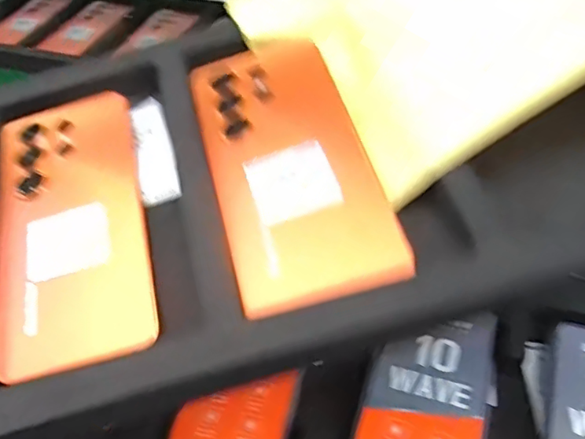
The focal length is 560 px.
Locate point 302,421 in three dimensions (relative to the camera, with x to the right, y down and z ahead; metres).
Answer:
(0.006, 0.136, 0.371)

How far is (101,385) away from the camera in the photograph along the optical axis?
22.0 cm

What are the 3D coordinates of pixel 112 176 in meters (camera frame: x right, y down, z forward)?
(-0.100, -0.023, 0.303)

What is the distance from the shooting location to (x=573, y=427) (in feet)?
1.194

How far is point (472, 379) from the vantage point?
0.386 metres

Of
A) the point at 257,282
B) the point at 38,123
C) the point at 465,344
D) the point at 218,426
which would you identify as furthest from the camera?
the point at 465,344

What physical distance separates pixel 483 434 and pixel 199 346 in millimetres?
228

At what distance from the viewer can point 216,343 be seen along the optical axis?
223 millimetres

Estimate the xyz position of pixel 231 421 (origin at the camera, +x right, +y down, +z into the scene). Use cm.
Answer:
(-4.2, 13.7, 37.0)

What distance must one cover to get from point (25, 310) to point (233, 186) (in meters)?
0.117

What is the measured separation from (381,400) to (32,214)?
9.88 inches

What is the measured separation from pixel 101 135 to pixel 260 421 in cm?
21.1

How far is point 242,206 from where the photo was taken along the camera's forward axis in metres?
0.275

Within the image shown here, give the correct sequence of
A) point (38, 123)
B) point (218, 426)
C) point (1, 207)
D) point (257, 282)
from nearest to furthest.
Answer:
1. point (257, 282)
2. point (1, 207)
3. point (38, 123)
4. point (218, 426)

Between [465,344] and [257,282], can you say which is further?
[465,344]

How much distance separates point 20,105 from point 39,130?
26 mm

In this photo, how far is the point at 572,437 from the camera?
36.0 cm

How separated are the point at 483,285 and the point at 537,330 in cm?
23.4

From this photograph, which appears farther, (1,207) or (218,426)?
(218,426)

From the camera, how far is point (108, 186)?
298mm

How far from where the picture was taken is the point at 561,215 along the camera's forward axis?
0.243 meters

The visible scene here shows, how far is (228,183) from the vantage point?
284 millimetres

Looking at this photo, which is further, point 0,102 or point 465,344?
point 465,344
